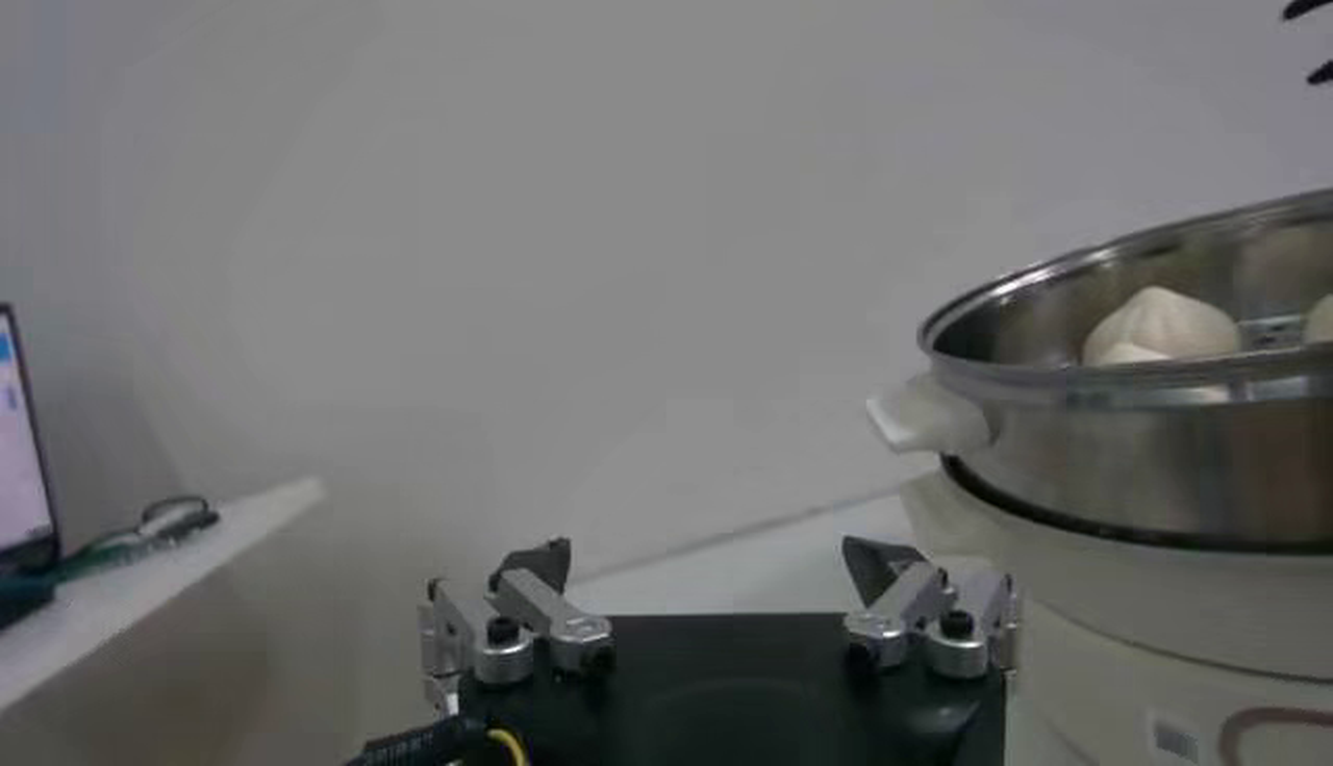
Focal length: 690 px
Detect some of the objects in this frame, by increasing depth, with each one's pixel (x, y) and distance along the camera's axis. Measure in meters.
- stainless steel steamer pot: [1236, 452]; 0.228 m
- white steamed bun: [1157, 323]; 0.378 m
- laptop: [30, 546]; 0.649 m

